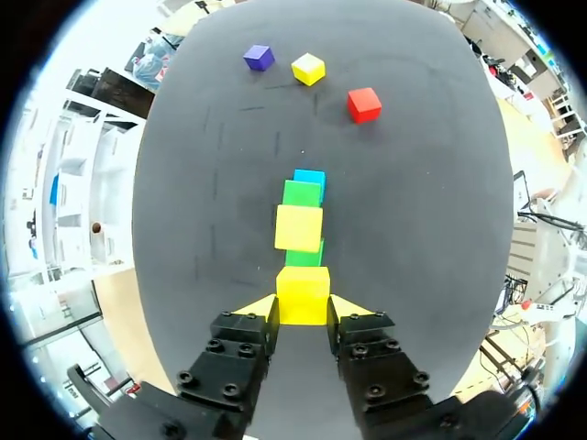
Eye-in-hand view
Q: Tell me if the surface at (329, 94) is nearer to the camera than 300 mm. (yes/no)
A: yes
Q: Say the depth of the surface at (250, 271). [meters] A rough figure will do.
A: 0.23
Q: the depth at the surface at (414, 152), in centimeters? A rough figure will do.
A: 19
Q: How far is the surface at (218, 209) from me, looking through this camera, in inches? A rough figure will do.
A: 9
